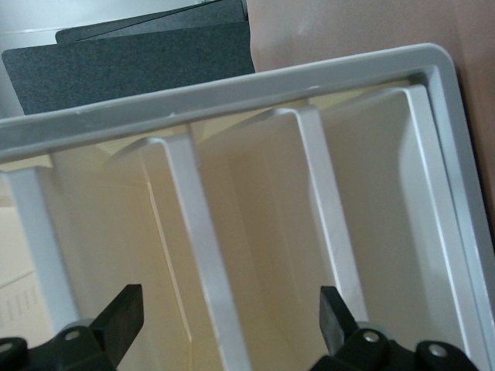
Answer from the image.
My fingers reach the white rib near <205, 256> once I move 12 mm to the left, 30 mm up and 13 mm back.
